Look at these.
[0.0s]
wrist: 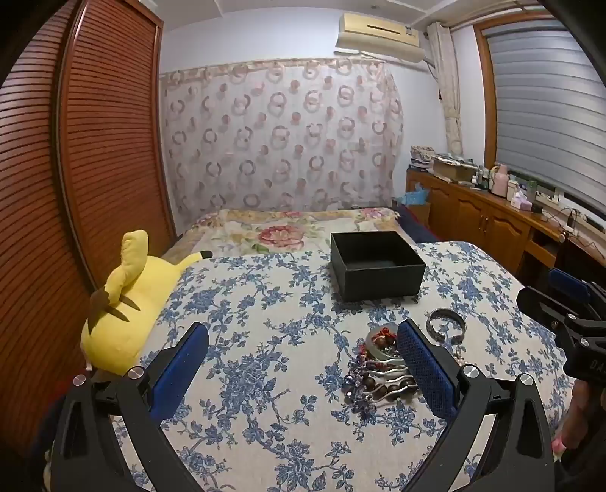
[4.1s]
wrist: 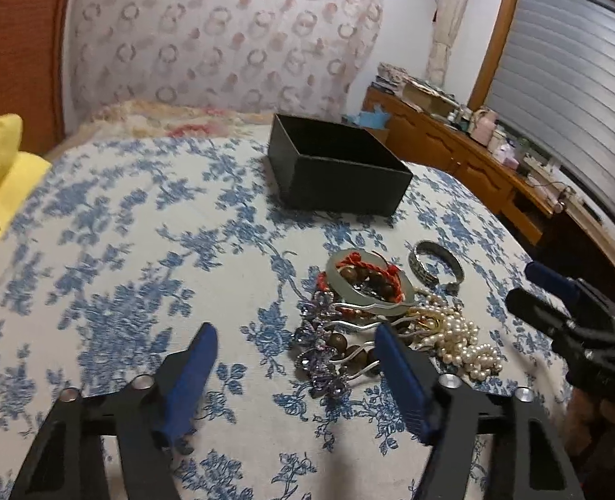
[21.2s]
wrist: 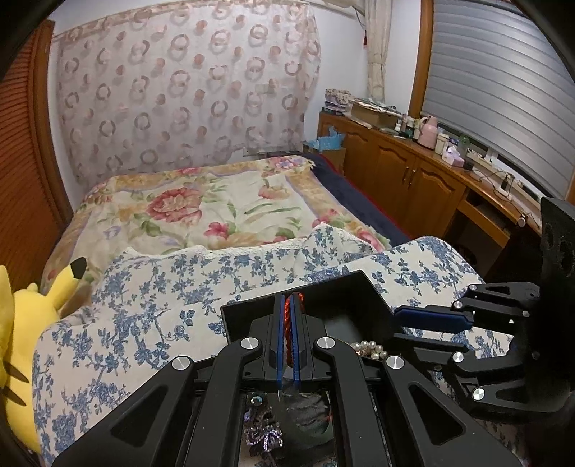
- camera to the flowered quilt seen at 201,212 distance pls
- 0.822 metres.
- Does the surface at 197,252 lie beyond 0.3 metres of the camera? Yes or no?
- Yes.
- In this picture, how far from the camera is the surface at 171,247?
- 0.647 metres.
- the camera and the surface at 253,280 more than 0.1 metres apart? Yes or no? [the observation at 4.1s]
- Yes.
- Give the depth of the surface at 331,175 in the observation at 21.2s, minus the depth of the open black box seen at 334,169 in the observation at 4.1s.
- 0.911 metres.
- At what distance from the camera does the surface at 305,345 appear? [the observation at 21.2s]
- 0.081 metres.
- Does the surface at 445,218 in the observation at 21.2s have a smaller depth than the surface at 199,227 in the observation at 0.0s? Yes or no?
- Yes.
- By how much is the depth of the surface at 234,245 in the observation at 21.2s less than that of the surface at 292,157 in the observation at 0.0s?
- 1.325 metres.
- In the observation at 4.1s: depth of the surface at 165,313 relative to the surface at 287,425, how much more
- 0.028 metres.
